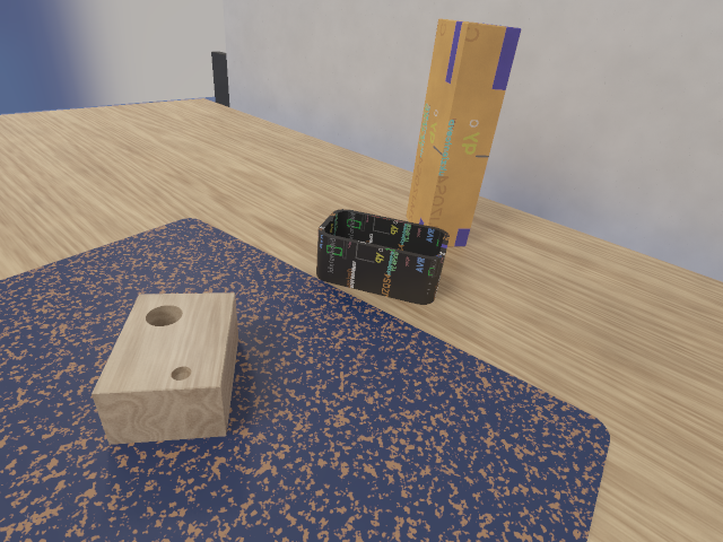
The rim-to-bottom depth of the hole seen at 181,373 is 0.4cm.
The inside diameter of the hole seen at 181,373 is 0.9cm.
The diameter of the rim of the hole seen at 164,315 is 1.9cm.
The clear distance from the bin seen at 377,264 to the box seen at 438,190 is 4.1cm.
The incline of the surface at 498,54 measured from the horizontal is 90°.
